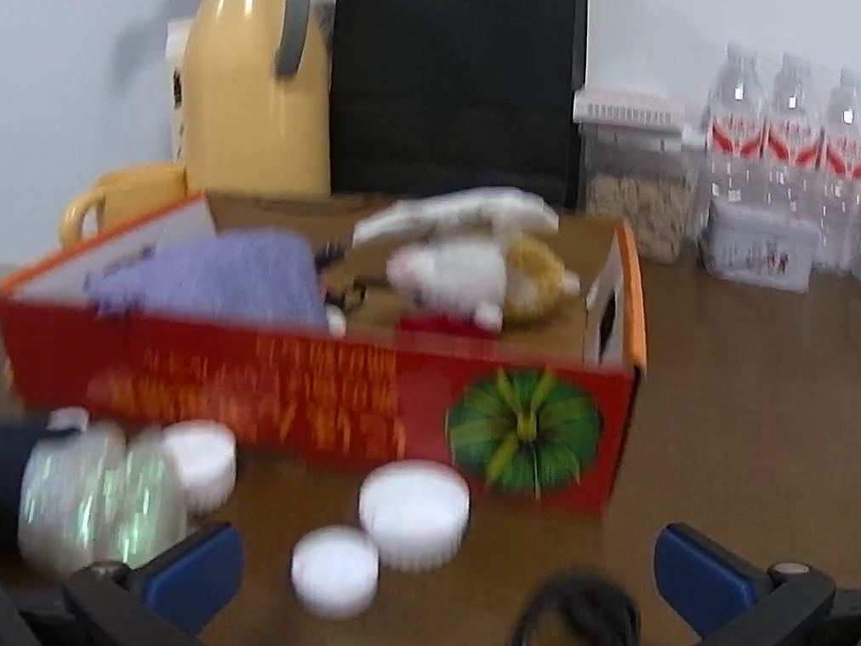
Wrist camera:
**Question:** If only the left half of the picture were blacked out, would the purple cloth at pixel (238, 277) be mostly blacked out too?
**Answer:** yes

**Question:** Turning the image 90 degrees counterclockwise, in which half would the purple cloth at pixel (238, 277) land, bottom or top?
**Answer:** bottom

